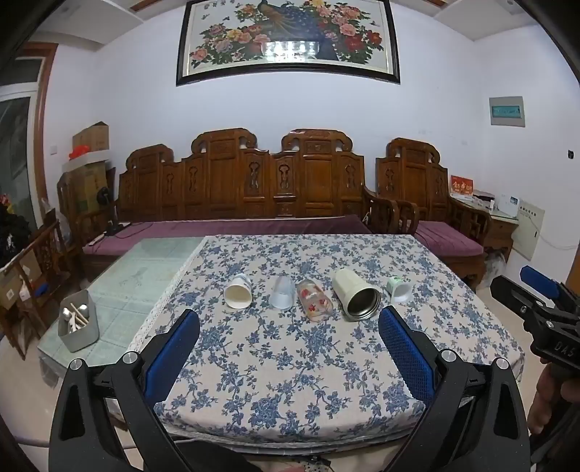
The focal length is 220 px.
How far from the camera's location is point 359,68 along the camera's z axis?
126.0cm

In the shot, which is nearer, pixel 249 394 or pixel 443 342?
pixel 249 394

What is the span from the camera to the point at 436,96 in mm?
1286

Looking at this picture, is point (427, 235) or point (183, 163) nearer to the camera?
point (427, 235)

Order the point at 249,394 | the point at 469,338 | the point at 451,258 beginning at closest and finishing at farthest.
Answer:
1. the point at 249,394
2. the point at 469,338
3. the point at 451,258

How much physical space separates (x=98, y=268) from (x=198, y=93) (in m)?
1.506

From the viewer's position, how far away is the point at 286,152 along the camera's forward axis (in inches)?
60.17

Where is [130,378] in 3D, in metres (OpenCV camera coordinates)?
(-0.053, 0.044, 0.050)

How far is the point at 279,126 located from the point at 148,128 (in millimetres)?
1169

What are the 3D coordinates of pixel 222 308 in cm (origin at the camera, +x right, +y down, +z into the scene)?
(-17.3, 15.6, 53.9)

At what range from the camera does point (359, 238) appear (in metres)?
0.954

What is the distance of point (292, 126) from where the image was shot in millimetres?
1484

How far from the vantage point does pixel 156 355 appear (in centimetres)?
6.7

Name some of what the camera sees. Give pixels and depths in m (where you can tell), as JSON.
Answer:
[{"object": "floral cloth", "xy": [290, 363], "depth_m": 0.392}, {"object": "framed peacock painting", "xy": [290, 37]}, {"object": "carved wooden sofa", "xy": [253, 182], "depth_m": 1.569}]

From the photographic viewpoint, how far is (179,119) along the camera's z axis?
4.729 ft

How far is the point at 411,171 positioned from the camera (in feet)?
4.968

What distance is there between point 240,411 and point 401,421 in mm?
284

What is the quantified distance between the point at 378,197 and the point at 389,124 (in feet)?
2.369
